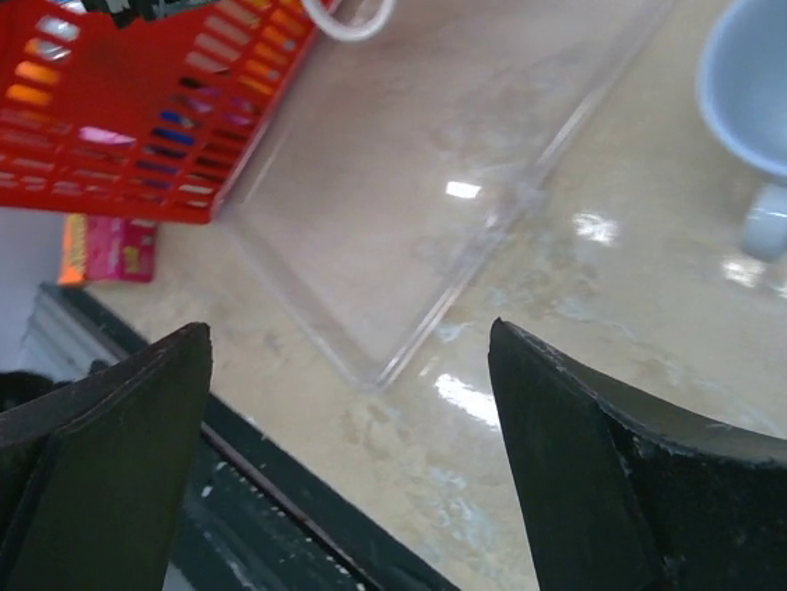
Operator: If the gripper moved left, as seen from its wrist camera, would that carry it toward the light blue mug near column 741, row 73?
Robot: No
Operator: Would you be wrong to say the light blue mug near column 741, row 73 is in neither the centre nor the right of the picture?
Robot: Yes
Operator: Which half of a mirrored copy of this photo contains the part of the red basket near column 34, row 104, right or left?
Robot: Right
